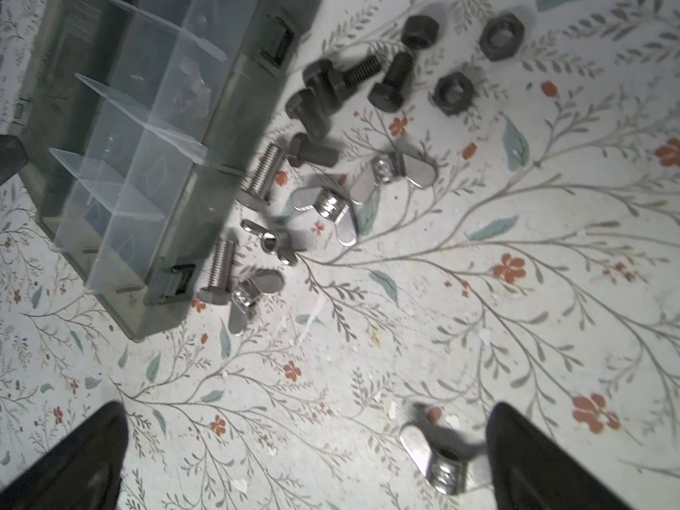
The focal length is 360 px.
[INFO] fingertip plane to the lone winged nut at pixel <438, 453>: 6.4 centimeters
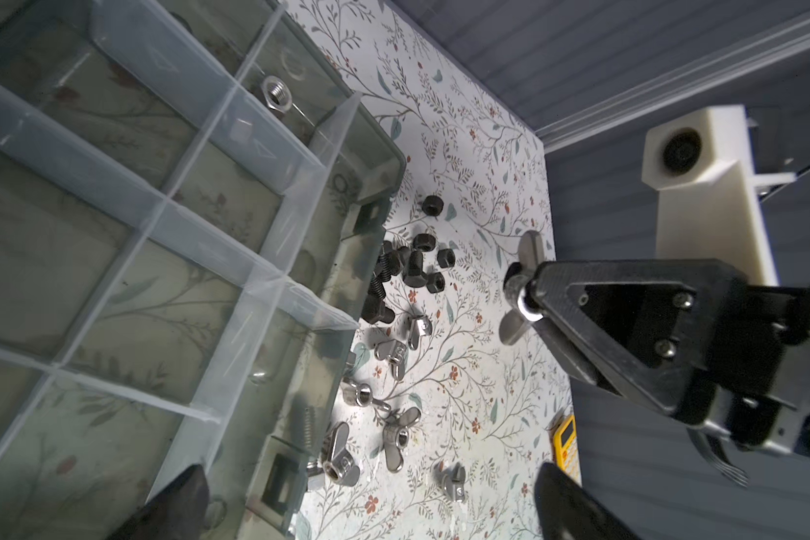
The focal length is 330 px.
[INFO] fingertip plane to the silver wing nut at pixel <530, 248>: 9.8 centimeters
